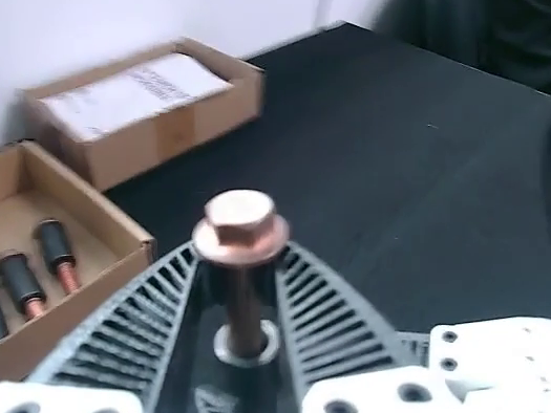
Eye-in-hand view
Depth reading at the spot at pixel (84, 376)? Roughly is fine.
85 millimetres
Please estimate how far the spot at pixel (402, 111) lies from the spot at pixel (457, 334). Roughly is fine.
402 millimetres
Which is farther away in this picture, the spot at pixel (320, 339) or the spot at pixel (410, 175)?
the spot at pixel (410, 175)
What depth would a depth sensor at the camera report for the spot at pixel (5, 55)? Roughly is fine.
423 millimetres
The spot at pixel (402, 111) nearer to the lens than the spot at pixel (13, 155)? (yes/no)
no
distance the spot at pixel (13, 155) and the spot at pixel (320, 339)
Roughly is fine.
389 millimetres
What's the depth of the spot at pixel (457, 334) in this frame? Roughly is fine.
137 millimetres
